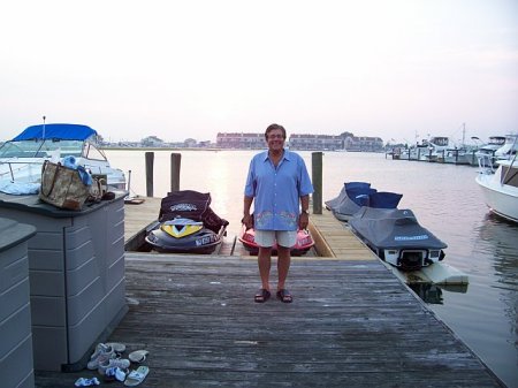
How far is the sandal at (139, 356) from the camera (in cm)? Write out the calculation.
Edge pixels: (127, 356), (148, 354)
Real span ≈ 15.2 cm
Span in pixels = sqrt((148 - 127)^2 + (356 - 354)^2) = 21 px
Focal length ≈ 450 px
Depth = focal length * real span / span in pixels = 450 * 15.2 / 21 = 325.7 cm
